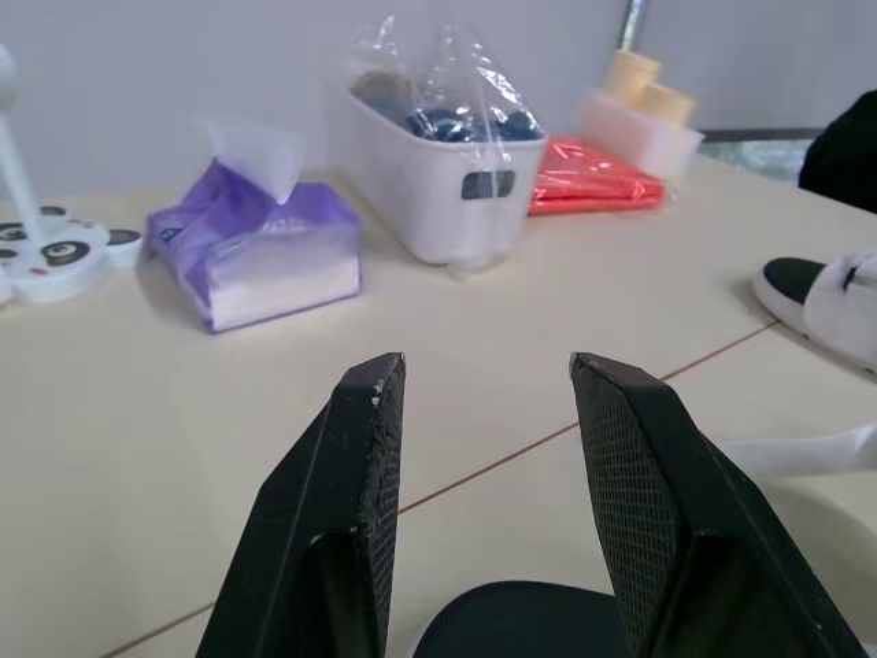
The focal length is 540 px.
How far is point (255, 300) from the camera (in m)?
0.311
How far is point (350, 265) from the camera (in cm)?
34.4
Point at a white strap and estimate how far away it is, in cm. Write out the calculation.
Location: (842, 302)
Endpoints: (840, 259), (840, 350)
Apparent size = 350 - 259 = 91 px
True size ≈ 5.7 cm
Distance from the camera = focal length × true size / apparent size = 540 × 5.7 / 91 = 33.8 cm
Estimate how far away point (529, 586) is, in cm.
18.3
